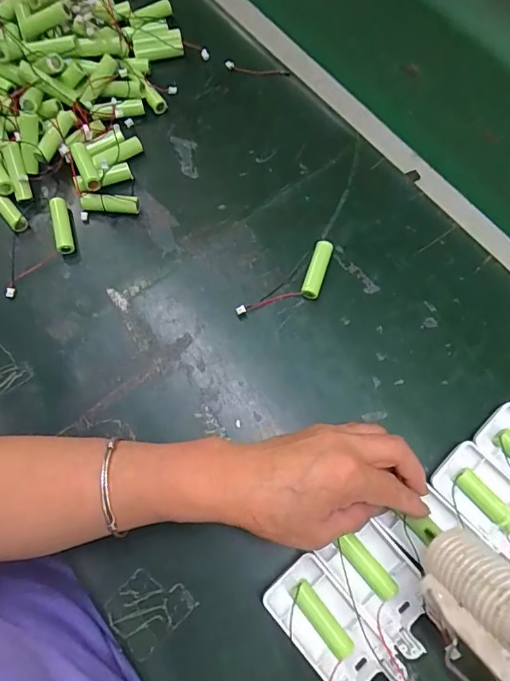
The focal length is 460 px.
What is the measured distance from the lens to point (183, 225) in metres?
0.404

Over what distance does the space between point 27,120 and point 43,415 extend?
26.2 centimetres

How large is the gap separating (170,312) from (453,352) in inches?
9.10

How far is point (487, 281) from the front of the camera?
0.390m

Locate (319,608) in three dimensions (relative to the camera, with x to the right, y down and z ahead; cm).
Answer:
(4.2, 17.4, 29.9)

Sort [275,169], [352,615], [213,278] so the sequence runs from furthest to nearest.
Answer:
[275,169]
[213,278]
[352,615]

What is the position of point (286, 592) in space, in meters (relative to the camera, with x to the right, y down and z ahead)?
(0.021, 0.166, 0.303)

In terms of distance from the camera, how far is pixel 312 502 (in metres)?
0.264

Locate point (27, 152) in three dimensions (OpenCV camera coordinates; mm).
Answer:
(-199, -164, 401)

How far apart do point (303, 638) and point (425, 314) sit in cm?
25.4

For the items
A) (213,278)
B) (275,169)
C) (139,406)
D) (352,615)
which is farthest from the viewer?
(275,169)

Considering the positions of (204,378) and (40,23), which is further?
(40,23)

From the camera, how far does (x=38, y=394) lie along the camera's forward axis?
1.162 feet

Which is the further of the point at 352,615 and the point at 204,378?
the point at 204,378

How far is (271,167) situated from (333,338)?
0.582 feet

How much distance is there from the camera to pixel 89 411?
1.147ft

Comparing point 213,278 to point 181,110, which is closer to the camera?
point 213,278

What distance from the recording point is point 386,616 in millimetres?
304

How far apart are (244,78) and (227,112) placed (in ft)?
0.154

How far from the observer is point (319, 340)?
370 mm

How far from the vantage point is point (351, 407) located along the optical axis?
35.2 cm

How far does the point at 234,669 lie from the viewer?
298 millimetres

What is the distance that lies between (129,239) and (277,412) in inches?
7.77
